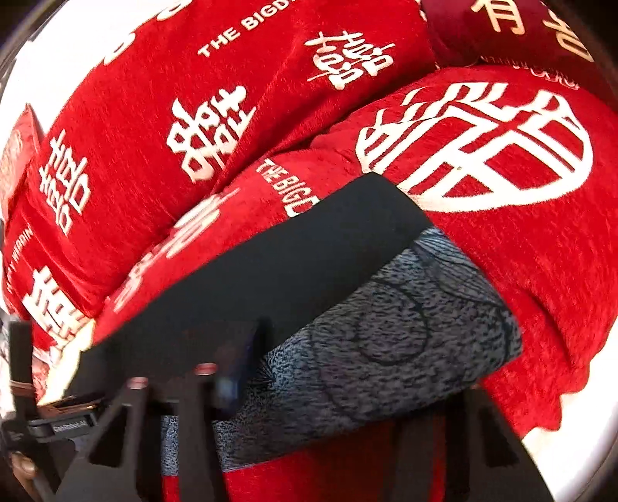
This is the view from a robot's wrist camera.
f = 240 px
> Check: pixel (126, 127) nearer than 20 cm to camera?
Nope
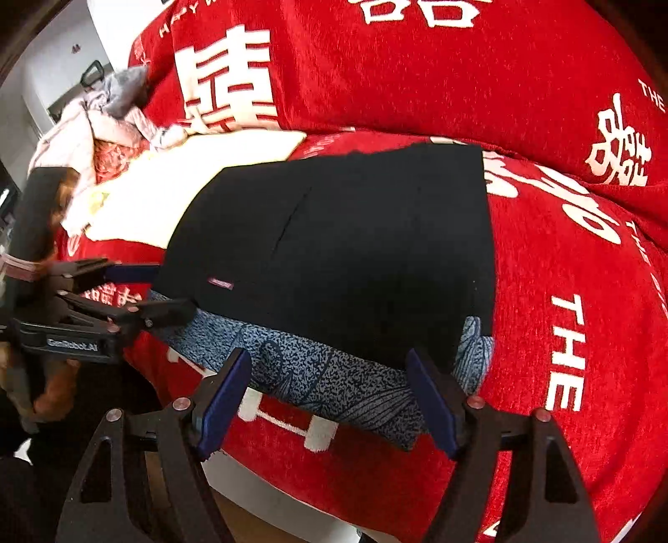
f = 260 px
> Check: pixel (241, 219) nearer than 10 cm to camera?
Nope
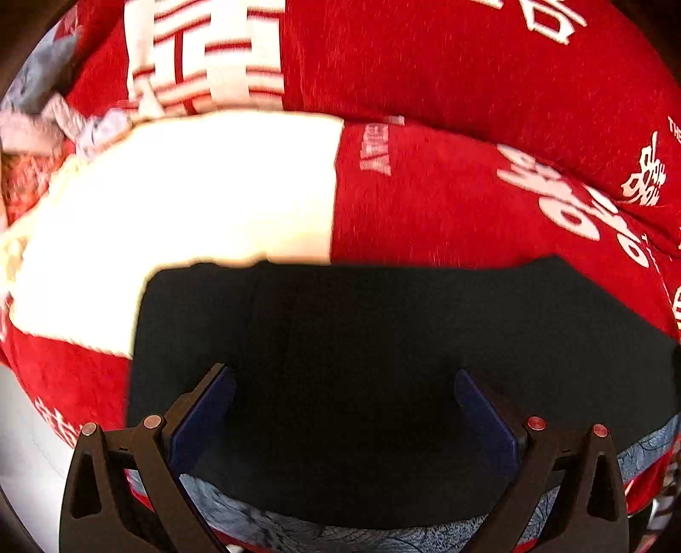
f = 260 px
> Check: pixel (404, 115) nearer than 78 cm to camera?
Yep
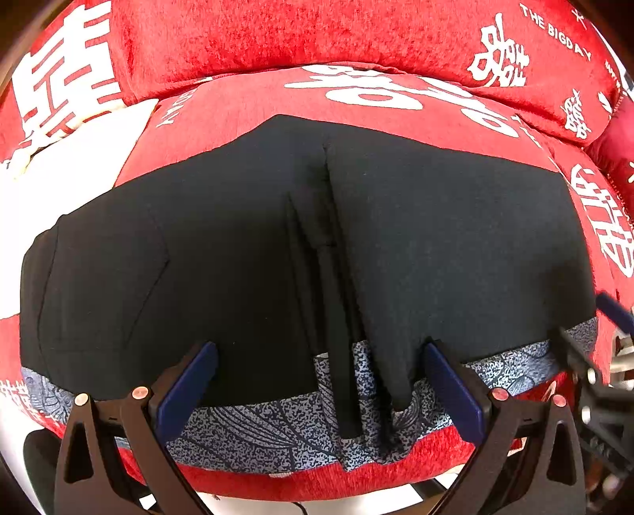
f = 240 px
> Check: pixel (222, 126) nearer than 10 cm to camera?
Nope
